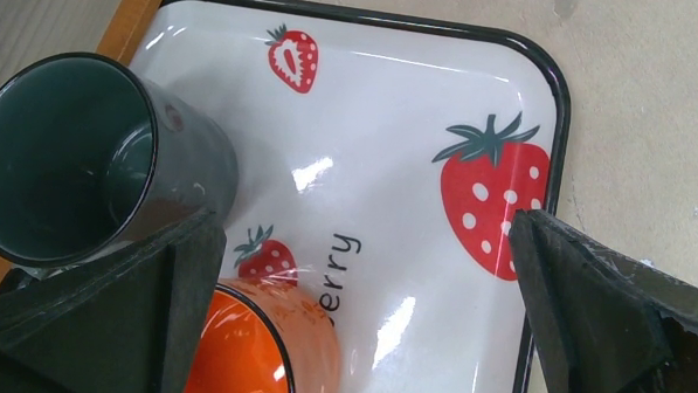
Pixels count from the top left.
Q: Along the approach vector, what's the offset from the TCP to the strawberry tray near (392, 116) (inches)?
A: 4.6
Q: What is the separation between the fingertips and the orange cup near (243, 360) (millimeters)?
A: 158
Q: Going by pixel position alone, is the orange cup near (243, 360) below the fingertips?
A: Yes
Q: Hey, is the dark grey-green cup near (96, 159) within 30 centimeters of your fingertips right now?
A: Yes
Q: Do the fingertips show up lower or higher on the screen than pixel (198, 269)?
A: Higher
